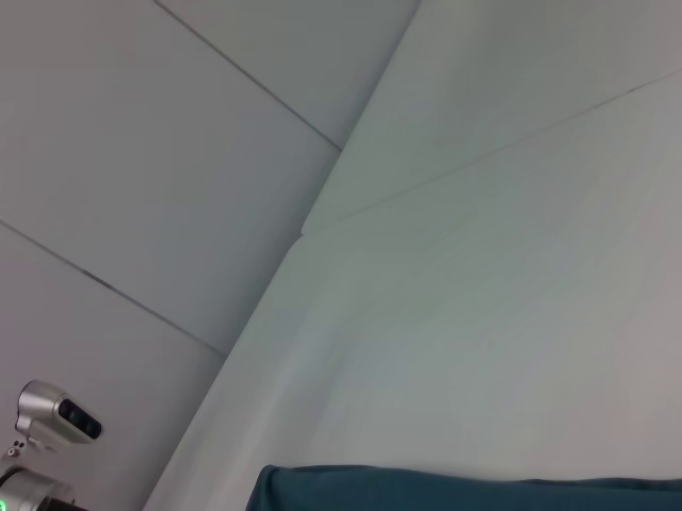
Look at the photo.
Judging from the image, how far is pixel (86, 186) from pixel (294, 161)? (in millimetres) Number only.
353

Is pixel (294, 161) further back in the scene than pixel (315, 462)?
Yes.

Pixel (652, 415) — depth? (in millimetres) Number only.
330

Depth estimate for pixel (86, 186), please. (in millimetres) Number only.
955

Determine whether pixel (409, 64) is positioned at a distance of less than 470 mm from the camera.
No.

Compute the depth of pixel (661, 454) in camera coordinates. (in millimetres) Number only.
313

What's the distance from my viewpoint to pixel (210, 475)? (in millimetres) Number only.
745

